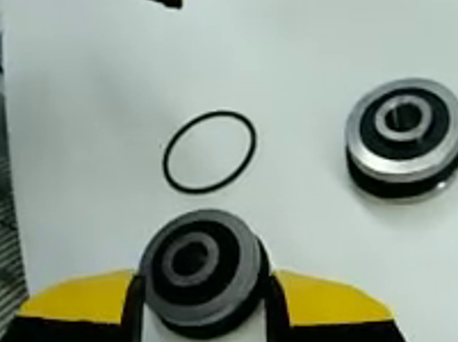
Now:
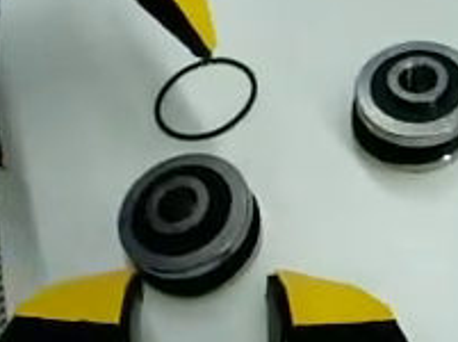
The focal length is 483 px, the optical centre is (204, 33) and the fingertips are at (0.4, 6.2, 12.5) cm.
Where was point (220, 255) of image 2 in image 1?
[232, 301]
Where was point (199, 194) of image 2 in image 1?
[210, 249]
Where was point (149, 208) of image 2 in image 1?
[164, 263]
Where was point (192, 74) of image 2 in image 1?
[195, 128]
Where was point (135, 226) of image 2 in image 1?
[153, 279]
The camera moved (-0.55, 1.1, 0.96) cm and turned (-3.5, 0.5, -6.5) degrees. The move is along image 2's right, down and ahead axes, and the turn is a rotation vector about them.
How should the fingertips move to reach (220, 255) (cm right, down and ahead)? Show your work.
In image 1: (232, 301)
Lens distortion: noticeable, but triangulation still works here
Without the rotation = (232, 301) rotated by (3.5, -0.5, 6.5) degrees = (199, 265)
Shift in x = 199 - 220 = -21 px
Pixels from centre = 199 - 204 = -5 px
Depth = (focal length × move right - pixels from centre × move ahead) / shift = (483 × (-0.55) - (-5) × 0.96) / (-21) = (-265.65 - (-4.8)) / (-21) = -260.85 / (-21) = 12.4 cm
Right of the camera ≈ 0.4 cm
Down from the camera ≈ 6.2 cm
Offset = (right, down, depth) - fingertips = (0.4, 6.2, 12.4) - (0.4, 6.2, 12.5) = (0.0, 0.0, -0.1) cm
If I closed now, would that point be between the fingertips? yes
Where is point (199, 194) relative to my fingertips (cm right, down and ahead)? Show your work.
In image 1: (210, 249)
Lens distortion: too large to triangulate
Depth by eye ≈ 13.3 cm
Right of the camera ≈ -0.1 cm
Down from the camera ≈ 4.6 cm
Offset = (right, down, depth) - fingertips = (-0.1, 4.6, 13.3) - (0.4, 6.2, 12.5) = (-0.5, -1.6, 0.8) cm
If I closed now, would that point be between the fingertips? maybe
